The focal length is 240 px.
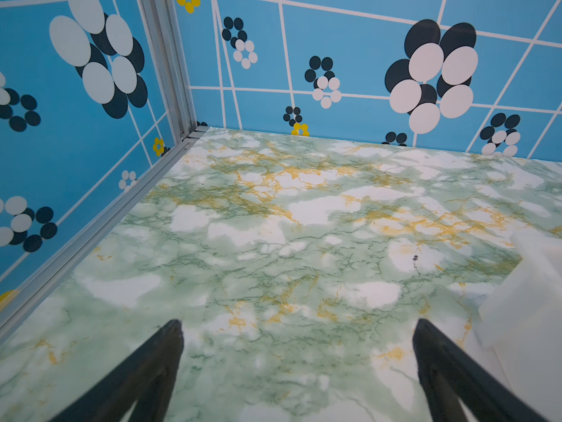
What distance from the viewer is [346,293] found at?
21.3 cm

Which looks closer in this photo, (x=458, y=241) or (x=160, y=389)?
(x=160, y=389)

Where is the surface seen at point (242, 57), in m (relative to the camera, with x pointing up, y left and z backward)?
(0.249, 0.066, -0.401)

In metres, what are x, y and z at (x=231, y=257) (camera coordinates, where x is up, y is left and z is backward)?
(-0.042, 0.048, -0.242)

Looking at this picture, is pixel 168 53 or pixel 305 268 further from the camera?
pixel 168 53

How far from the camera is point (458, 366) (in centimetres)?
6.8

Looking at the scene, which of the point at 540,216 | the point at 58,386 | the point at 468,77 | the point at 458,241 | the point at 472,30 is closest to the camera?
the point at 58,386

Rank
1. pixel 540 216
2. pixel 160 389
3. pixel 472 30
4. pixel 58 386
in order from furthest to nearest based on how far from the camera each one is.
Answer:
pixel 472 30
pixel 540 216
pixel 58 386
pixel 160 389

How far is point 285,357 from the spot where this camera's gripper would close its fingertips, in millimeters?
97

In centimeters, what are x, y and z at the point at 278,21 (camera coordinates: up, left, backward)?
(28.5, 0.3, -36.5)

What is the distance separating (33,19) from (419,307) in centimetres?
43.8

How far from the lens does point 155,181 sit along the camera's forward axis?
0.34 meters

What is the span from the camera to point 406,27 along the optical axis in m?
0.35

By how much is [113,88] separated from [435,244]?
1.455ft

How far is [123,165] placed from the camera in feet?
1.17

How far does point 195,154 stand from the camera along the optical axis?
0.39 m

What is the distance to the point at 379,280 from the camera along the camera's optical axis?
0.726ft

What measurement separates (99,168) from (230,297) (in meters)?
0.25

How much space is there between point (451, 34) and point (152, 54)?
0.48 metres

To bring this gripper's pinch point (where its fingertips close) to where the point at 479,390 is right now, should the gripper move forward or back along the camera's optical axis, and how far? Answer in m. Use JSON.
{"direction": "back", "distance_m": 0.036}

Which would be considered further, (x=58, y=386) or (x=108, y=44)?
(x=108, y=44)

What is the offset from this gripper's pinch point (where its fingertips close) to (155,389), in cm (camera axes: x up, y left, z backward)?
(-1.2, 4.8, 0.9)

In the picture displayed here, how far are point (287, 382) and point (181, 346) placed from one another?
0.10 metres

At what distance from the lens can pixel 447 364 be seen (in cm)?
7.2

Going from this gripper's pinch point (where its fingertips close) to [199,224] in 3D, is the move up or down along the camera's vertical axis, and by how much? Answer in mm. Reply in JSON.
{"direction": "up", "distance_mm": 32}

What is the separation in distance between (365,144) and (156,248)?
1.197 feet

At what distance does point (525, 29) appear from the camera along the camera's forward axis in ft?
1.09
